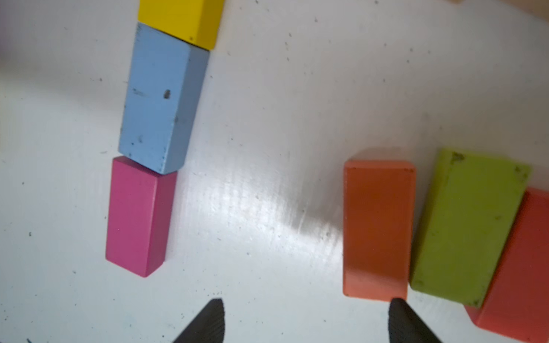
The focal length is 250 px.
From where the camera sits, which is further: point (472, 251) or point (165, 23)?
point (165, 23)

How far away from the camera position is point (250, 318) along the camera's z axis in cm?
15.3

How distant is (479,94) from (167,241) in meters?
0.177

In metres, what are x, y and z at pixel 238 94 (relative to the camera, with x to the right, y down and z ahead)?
(-0.017, -0.036, 0.127)

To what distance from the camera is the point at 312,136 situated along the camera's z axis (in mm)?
120

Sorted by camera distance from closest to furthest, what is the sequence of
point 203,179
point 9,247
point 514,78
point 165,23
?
point 514,78
point 165,23
point 203,179
point 9,247

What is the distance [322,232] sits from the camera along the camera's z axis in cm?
12.9

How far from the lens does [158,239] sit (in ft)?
0.497

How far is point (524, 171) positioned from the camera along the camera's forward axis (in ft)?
0.275

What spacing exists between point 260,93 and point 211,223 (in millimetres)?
74

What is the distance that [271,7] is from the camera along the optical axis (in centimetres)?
11.4

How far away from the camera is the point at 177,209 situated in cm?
15.2

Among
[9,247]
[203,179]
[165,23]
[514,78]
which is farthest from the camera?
[9,247]

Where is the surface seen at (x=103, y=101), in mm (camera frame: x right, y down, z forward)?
(-93, -36, 150)

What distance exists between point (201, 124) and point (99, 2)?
76 mm

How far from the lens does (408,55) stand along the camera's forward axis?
3.97 inches

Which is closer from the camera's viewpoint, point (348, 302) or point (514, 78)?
point (514, 78)

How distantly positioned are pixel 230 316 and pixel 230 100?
0.120 m

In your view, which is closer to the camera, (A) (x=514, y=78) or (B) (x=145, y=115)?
(A) (x=514, y=78)

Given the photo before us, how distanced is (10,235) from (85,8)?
154mm

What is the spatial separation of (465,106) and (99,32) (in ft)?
0.599

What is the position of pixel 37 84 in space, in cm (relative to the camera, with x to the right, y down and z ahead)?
(-13.3, -4.6, 15.9)

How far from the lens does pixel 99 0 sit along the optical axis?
13.8 centimetres
